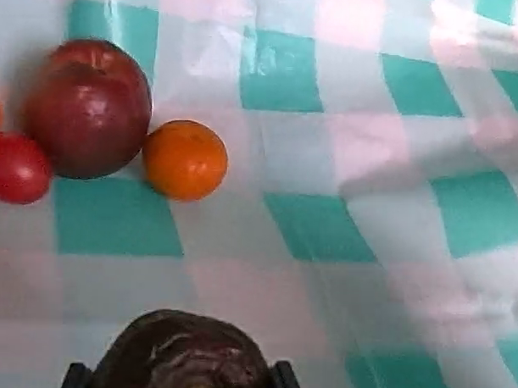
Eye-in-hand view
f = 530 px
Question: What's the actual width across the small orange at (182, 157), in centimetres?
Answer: Something like 4 centimetres.

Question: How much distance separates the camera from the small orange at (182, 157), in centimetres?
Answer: I'd estimate 24 centimetres.

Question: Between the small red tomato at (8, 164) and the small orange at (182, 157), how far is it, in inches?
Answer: Looks like 3 inches.

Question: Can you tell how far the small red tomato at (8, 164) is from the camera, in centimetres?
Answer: It's 21 centimetres away.

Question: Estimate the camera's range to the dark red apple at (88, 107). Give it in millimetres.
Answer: It's roughly 220 millimetres from the lens.

